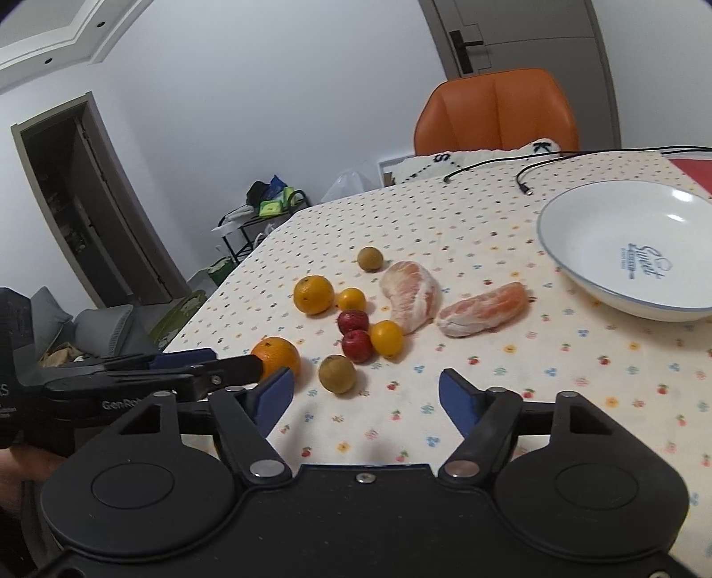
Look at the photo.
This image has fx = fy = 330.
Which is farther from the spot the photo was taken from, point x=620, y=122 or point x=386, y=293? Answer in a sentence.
Point x=620, y=122, it's more distant.
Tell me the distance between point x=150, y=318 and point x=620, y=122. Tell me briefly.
Approximately 3.73 m.
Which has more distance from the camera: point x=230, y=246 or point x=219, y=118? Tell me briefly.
Farther: point x=230, y=246
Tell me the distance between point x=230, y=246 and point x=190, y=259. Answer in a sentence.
They're about 0.76 m apart.
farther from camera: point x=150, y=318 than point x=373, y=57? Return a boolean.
True
